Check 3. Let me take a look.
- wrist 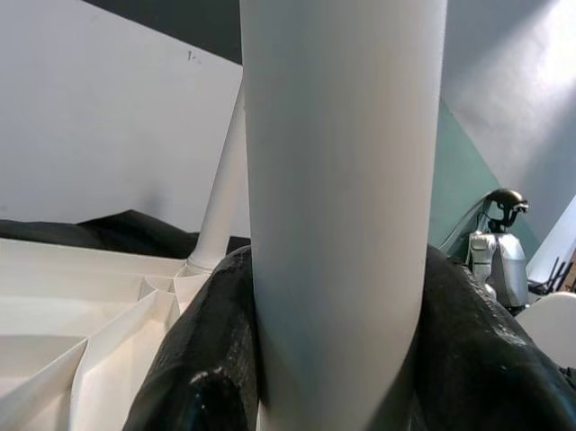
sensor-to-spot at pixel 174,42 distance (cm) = 52.3
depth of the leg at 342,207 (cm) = 5.8
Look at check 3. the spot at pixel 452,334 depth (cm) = 6.0
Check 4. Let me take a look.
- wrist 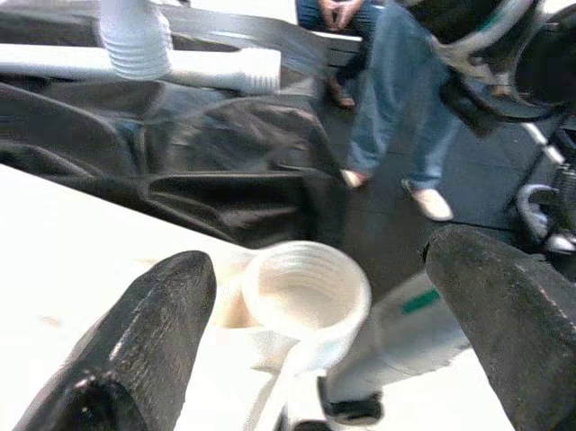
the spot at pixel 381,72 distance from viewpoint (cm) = 94.2
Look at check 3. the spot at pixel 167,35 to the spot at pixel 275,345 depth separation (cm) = 44.9
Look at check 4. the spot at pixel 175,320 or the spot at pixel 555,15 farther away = spot at pixel 555,15
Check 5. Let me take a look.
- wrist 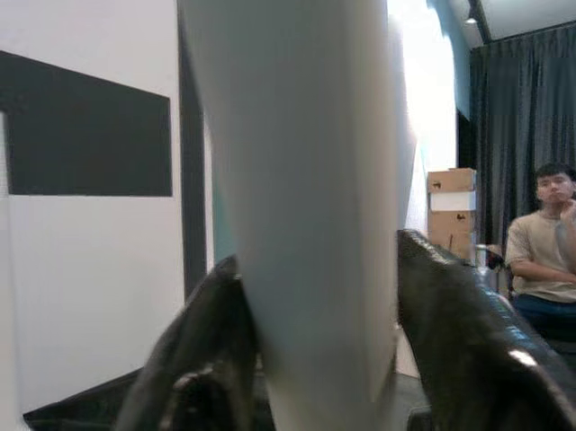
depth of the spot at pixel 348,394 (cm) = 7.1
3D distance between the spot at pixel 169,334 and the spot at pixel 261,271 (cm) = 1.9
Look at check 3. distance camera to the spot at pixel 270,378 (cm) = 7.0
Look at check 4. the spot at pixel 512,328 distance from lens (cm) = 7.0
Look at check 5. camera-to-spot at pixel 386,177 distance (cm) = 6.1
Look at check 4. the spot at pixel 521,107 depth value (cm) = 22.8
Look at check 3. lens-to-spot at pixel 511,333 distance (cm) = 5.8
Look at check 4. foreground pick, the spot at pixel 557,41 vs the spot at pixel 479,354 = spot at pixel 479,354
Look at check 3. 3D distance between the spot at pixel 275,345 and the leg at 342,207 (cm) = 2.9
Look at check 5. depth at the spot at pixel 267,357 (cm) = 7.4
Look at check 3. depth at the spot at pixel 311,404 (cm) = 6.6
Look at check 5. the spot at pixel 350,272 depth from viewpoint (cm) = 6.2
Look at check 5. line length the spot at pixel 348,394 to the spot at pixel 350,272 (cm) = 2.7
